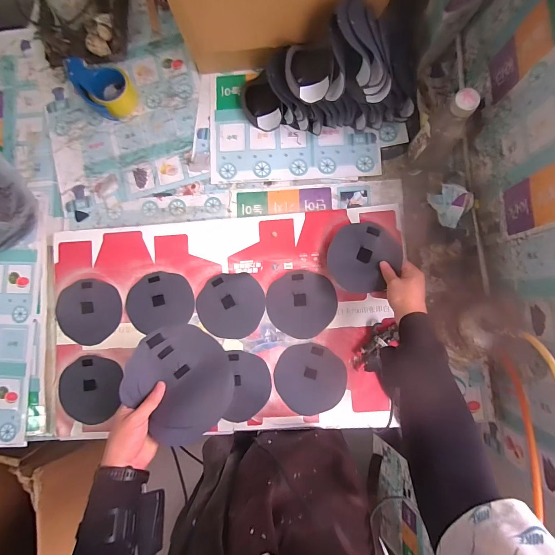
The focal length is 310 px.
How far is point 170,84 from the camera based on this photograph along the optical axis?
0.769 m

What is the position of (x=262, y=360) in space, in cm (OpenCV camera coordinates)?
(-3.2, 18.0, 67.7)

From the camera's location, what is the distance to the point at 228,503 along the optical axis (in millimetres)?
441

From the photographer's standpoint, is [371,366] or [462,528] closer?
[462,528]

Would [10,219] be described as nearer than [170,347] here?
No

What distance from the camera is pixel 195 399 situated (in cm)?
52.0

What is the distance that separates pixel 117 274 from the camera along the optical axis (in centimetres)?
70.6

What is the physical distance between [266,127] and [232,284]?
0.372 meters

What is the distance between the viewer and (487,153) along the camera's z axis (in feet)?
2.108

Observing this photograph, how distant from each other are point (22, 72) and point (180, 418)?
95.0cm

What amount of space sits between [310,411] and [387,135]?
0.634 meters

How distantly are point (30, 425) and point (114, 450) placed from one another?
42.2 centimetres

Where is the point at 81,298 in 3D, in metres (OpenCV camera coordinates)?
(-0.446, 0.048, 0.711)

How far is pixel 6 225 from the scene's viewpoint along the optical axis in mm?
651

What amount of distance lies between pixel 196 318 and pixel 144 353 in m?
0.180

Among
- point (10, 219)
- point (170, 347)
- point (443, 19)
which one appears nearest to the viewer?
point (170, 347)

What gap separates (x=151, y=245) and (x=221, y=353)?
1.081ft

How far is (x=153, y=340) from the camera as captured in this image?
524mm

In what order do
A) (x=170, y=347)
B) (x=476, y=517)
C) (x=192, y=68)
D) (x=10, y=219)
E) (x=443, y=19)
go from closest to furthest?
1. (x=476, y=517)
2. (x=170, y=347)
3. (x=443, y=19)
4. (x=10, y=219)
5. (x=192, y=68)

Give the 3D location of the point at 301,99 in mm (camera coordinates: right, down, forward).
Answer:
(48, -354, 620)

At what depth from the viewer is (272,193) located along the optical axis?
718 mm

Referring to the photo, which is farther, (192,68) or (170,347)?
(192,68)

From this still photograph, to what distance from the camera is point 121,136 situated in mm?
759
